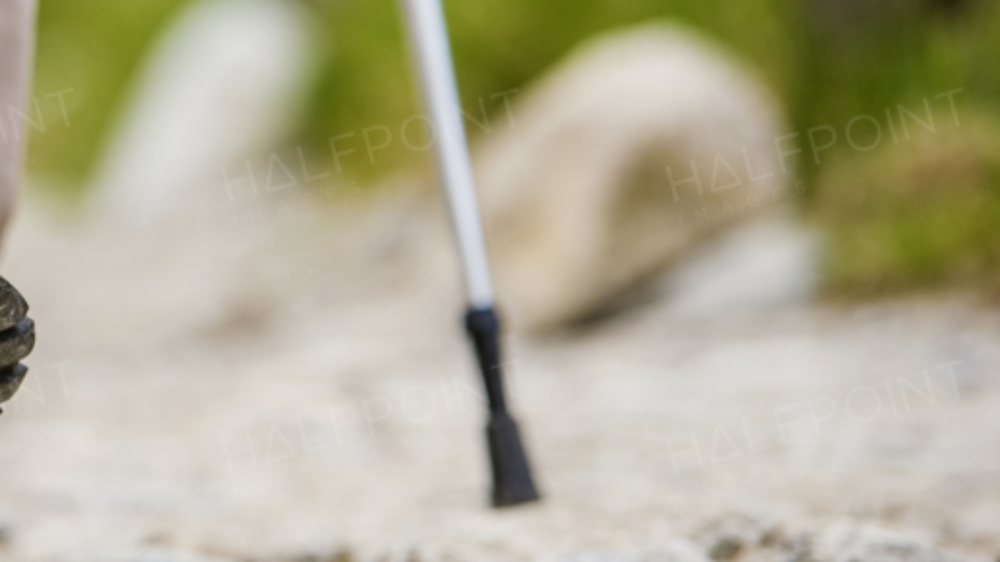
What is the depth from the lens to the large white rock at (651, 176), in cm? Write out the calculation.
Edge pixels: (490, 262), (769, 91)
True span across the line of sight ≈ 17.2 cm
Span in the image = sqrt((769 - 490)^2 + (262 - 91)^2) = 327 px
Focal length ≈ 10190 px
Distance = focal length * true span / span in the image = 10190 * 17.2 / 327 = 536.0 cm
